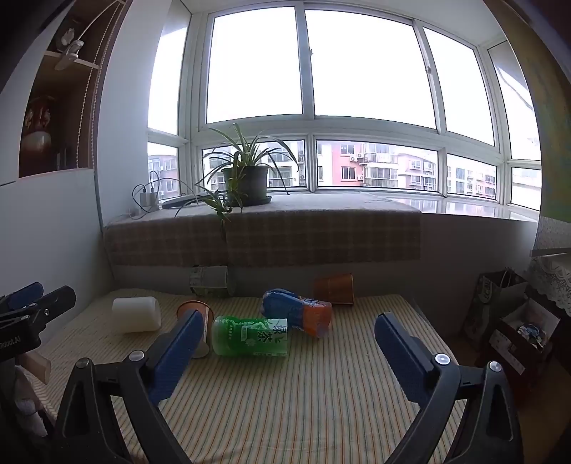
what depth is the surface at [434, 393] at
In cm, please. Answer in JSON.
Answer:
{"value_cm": 4.6}
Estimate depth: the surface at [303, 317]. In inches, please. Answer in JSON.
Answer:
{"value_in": 13.8}
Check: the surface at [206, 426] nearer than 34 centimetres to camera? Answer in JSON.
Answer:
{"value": true}
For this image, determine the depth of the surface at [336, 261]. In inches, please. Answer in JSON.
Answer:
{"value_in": 20.1}
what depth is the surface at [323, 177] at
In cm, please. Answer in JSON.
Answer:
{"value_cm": 118.0}
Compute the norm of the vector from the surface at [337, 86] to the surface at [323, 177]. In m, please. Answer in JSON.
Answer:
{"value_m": 0.563}
